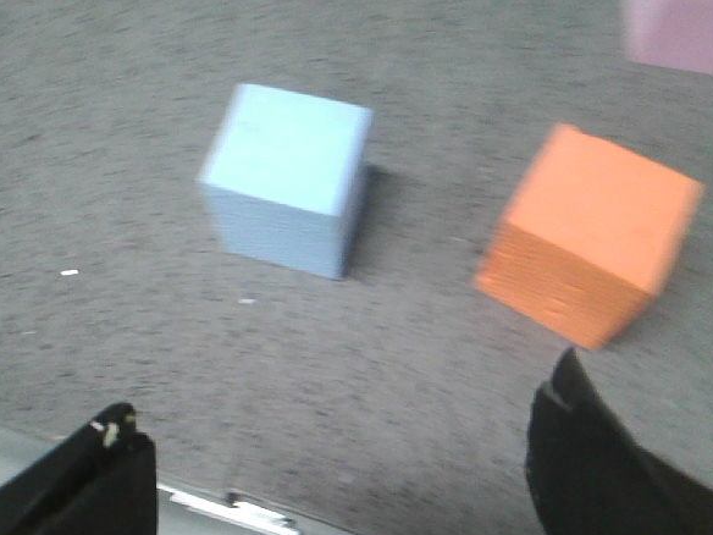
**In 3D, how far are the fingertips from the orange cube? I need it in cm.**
15.7 centimetres

